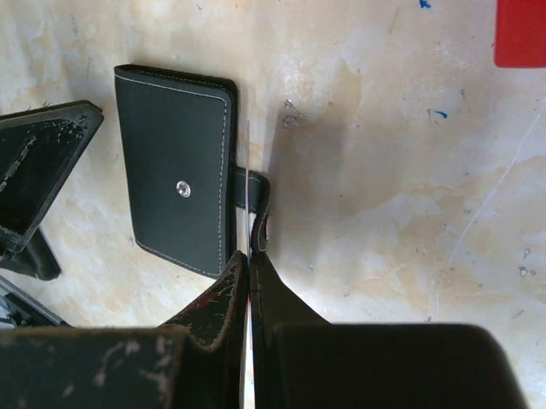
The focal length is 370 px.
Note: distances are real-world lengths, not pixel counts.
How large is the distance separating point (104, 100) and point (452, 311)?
21.9 cm

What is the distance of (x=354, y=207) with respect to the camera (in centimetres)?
15.5

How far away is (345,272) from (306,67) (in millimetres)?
90

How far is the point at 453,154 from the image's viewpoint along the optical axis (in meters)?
0.13

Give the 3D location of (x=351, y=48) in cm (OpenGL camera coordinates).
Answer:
(2.8, 5.5, -13.1)

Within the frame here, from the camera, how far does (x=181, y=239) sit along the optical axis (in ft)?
0.67

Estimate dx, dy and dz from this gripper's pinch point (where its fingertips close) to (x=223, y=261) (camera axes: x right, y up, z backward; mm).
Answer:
(-18, -9, -47)

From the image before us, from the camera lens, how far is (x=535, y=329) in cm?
13.2

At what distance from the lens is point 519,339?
5.37 inches

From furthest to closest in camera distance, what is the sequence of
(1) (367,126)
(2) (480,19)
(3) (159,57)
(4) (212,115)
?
(3) (159,57) > (4) (212,115) > (1) (367,126) > (2) (480,19)

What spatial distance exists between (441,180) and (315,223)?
0.190 ft

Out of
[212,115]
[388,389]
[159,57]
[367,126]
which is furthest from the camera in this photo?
[159,57]

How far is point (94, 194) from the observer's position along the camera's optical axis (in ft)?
0.90

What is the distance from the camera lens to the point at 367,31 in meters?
0.13

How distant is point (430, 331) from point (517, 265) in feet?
0.38

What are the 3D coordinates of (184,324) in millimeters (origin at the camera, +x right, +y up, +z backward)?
(-19, -25, -78)

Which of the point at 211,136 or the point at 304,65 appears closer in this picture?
the point at 304,65

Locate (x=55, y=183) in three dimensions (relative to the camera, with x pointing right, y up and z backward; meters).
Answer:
(-0.119, 0.011, -0.197)

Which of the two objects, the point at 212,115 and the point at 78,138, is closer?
the point at 212,115

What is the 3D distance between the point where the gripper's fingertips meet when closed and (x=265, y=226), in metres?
0.04

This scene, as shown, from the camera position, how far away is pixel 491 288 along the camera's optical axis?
0.14 metres

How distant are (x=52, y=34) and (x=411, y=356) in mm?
277

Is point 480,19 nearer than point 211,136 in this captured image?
Yes

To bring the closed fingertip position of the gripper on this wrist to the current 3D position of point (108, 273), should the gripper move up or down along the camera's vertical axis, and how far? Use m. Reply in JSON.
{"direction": "down", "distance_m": 0.039}

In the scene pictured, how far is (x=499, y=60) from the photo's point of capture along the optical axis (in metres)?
0.08

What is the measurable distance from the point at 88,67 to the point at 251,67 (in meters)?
0.12

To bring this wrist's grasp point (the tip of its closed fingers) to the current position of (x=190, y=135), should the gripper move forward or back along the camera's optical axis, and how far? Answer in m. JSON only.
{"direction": "forward", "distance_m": 0.023}
